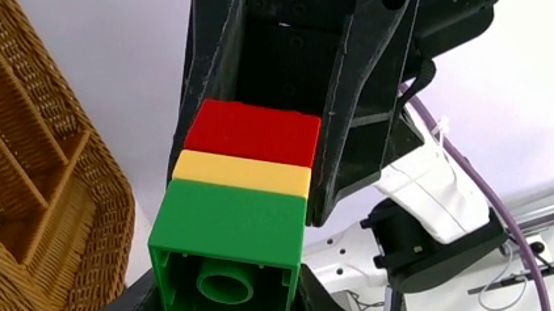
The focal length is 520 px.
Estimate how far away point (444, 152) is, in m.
0.401
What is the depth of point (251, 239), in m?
0.103
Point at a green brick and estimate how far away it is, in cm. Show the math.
Position in the image: (225, 244)
Edge pixels: (149, 245), (299, 267)
Apparent span = sqrt((299 - 149)**2 + (267 - 245)**2) = 152 px
True span ~ 3.0 cm
Distance = focal length * true span / apparent span = 520 * 3.0 / 152 = 10.3 cm
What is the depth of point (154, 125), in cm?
77.8
